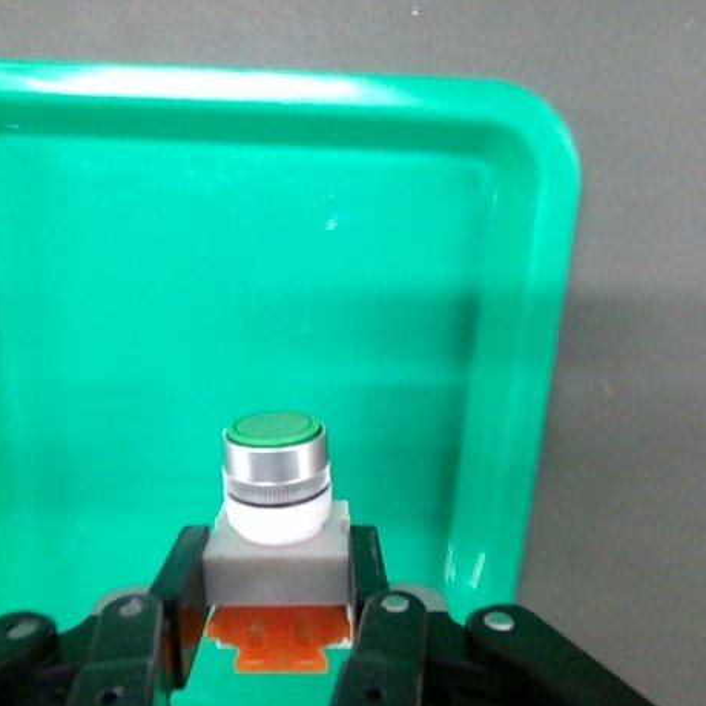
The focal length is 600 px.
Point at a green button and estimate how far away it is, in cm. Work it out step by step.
Position in the image: (270, 430)
Edge pixels: (229, 429), (321, 429)
Size in pixels = 321 - 229 = 92 px
Physical size ≈ 2.4 cm
Distance = focal length · physical size / size in pixels = 600 · 2.4 / 92 = 15.7 cm
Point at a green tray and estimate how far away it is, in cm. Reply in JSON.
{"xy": [145, 255], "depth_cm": 25.6}
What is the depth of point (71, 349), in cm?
27.0
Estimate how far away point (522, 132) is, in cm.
20.7
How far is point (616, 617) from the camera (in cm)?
29.6
